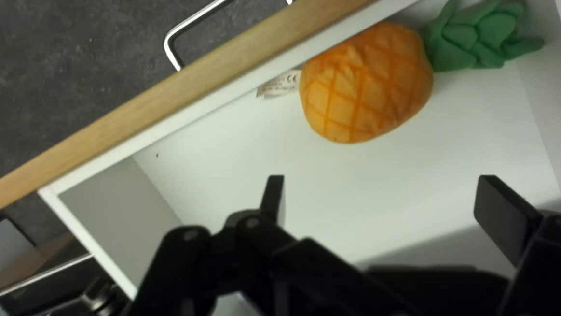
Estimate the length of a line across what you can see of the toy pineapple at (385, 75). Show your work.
True span ≈ 15.8 cm
Edge pixels: (306, 118), (523, 3)
Span in pixels = sqrt((523 - 306)^2 + (118 - 3)^2) = 246 px
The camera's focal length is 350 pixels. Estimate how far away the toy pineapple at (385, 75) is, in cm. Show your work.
Distance from the camera = focal length * true span / span in pixels = 350 * 15.8 / 246 = 22.5 cm
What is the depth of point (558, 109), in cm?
25.1
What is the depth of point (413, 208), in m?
0.360
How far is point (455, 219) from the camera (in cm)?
35.9
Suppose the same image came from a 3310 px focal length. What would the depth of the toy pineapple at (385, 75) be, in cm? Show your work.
Distance from the camera = focal length * true span / span in pixels = 3310 * 15.8 / 246 = 212.6 cm
